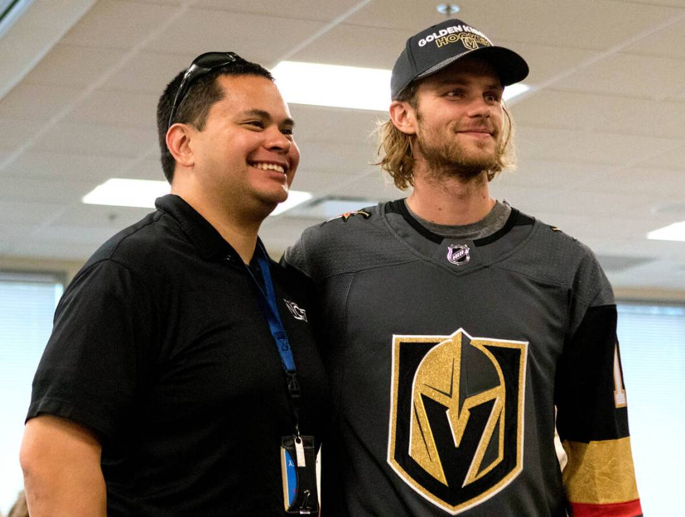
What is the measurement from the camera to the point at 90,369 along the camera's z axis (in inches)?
65.2

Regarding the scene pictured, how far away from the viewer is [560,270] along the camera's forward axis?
214cm

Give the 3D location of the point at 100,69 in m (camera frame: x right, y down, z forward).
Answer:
(-1.20, -0.94, 5.31)

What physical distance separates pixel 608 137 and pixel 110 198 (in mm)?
3785

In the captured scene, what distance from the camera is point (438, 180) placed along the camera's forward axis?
7.25 feet

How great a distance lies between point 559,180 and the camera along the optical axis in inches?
299

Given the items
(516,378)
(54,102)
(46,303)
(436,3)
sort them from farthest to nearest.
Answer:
1. (46,303)
2. (54,102)
3. (436,3)
4. (516,378)

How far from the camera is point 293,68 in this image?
5324 mm

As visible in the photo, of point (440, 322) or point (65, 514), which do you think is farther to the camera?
point (440, 322)

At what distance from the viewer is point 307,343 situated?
2.04 metres

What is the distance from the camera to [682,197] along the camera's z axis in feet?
26.1

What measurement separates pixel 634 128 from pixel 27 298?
259 inches

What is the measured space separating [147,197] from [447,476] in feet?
21.2

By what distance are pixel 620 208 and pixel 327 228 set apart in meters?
6.47

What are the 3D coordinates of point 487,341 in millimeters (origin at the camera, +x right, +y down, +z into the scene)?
(277, 160, 2055)

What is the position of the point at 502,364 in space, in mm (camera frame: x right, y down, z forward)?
(306, 203, 2049)

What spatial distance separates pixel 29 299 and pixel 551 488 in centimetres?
919

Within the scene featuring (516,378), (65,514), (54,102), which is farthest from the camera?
(54,102)

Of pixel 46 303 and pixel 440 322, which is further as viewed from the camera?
pixel 46 303

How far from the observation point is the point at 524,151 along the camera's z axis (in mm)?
6766

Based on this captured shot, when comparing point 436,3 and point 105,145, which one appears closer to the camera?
point 436,3

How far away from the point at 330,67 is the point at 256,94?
3.33 meters

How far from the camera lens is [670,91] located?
5.58 m
